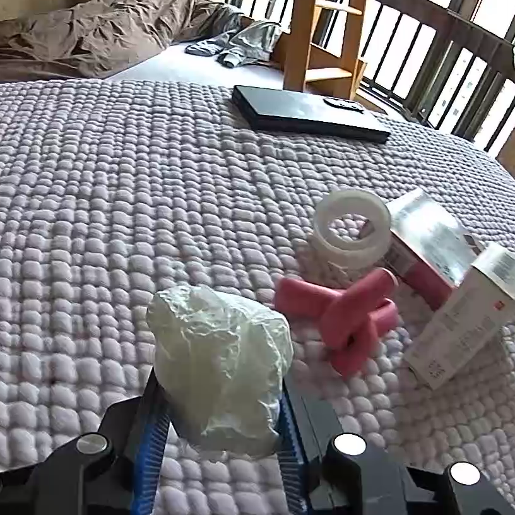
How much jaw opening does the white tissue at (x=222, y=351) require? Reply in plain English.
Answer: Best guess: 3.4 cm.
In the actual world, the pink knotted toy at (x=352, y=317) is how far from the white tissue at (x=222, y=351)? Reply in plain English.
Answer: About 8.8 cm apart.
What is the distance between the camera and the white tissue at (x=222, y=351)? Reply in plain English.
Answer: 9.7 cm from the camera.
